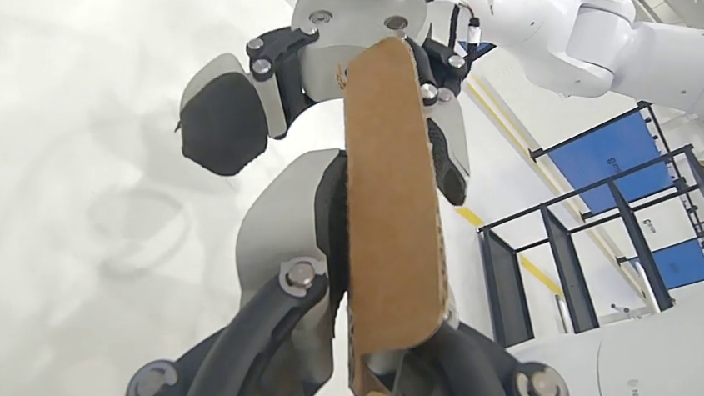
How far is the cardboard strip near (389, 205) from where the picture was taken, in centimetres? 9.8
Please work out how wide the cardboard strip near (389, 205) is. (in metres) 0.023
